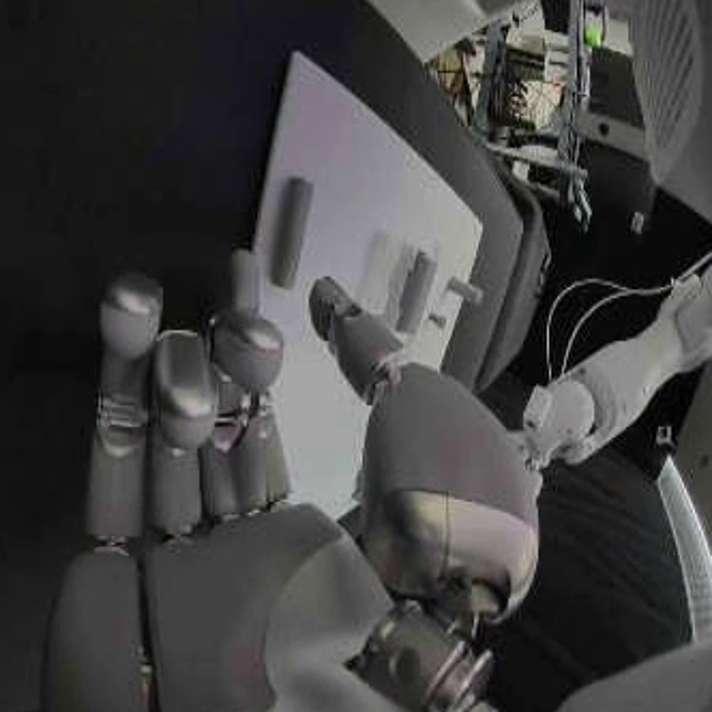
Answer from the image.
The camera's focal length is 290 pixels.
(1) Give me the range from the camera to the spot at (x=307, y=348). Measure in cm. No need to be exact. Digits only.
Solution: 22
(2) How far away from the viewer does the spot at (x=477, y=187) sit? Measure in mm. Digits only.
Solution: 380
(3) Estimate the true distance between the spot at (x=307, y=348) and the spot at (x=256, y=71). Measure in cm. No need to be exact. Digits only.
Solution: 16
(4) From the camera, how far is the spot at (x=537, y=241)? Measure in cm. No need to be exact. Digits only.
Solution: 103
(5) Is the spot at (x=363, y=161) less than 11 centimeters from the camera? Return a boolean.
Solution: False
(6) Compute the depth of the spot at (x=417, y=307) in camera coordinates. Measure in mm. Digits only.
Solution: 270
